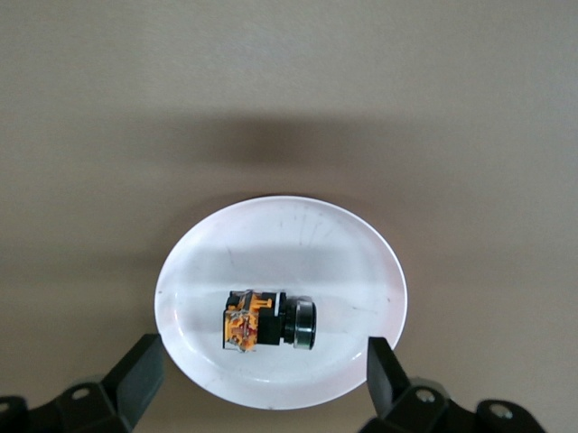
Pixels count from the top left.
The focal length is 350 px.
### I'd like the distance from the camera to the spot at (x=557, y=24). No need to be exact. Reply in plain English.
It's 22 cm away.

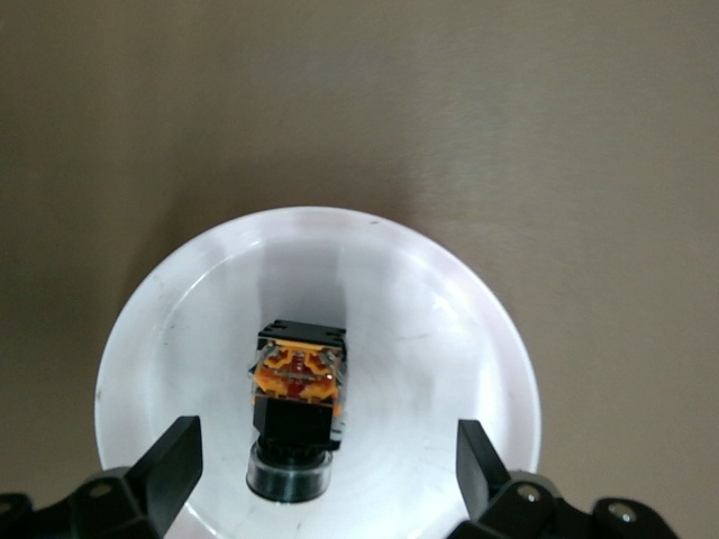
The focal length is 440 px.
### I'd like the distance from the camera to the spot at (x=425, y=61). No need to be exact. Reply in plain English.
It's 18 cm away.

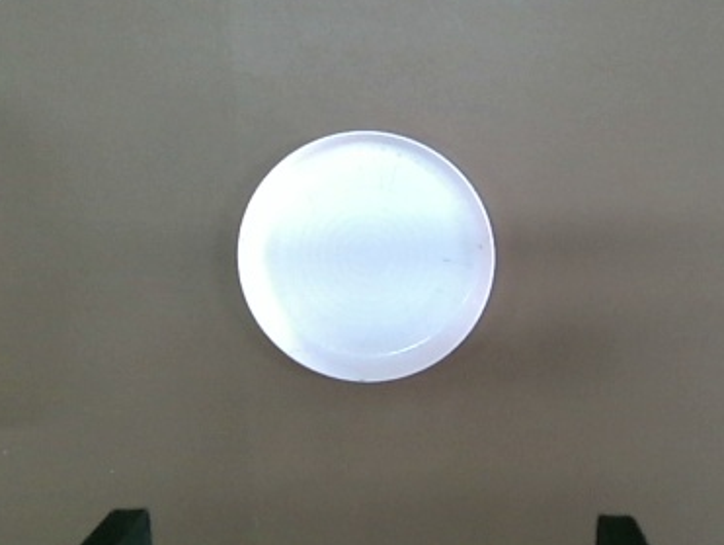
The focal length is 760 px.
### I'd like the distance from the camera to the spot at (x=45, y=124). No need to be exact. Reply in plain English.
It's 56 cm away.

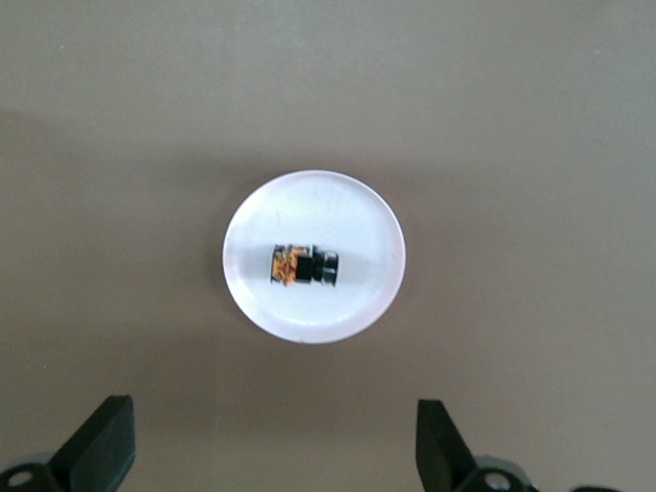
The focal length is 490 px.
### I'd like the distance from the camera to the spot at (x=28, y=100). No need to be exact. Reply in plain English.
It's 45 cm away.

